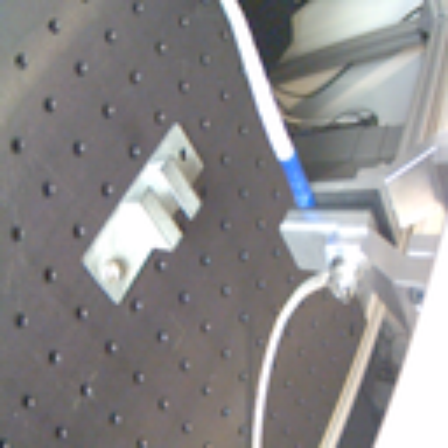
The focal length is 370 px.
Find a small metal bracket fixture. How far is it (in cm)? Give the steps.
Pixel: (141, 222)
Opposite edges: (122, 198), (181, 236)
Apparent span = √((181 - 122)² + (236 - 198)²) = 70 px
Physical span ≈ 3.7 cm
Distance = focal length · physical span / apparent span = 370 · 3.7 / 70 = 19.6 cm
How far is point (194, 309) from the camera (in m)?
0.244
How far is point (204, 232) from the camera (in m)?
0.249
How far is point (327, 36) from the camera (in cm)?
106.9
